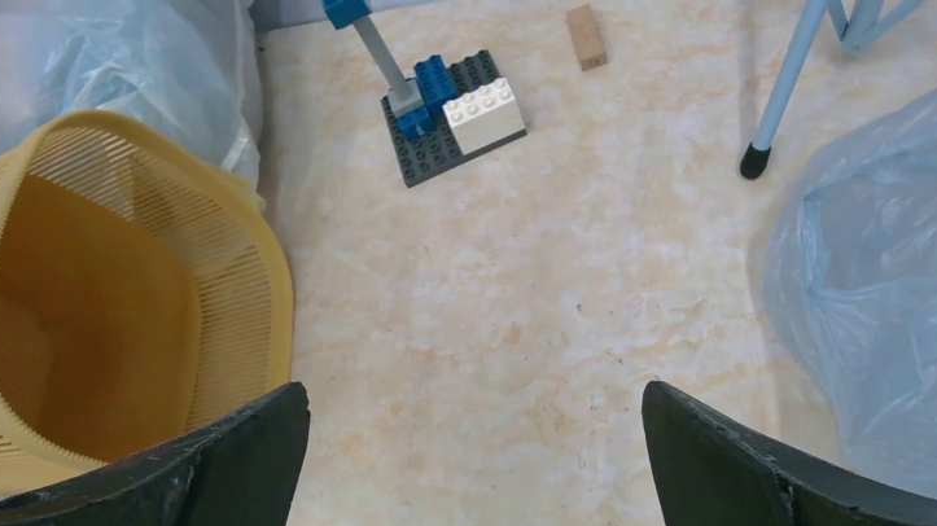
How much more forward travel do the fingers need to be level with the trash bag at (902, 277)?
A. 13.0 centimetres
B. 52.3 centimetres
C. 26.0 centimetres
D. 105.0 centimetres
A
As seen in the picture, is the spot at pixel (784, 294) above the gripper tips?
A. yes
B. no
A
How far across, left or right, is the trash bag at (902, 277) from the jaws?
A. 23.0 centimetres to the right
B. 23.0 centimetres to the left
A
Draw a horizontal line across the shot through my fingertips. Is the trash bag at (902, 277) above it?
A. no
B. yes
B
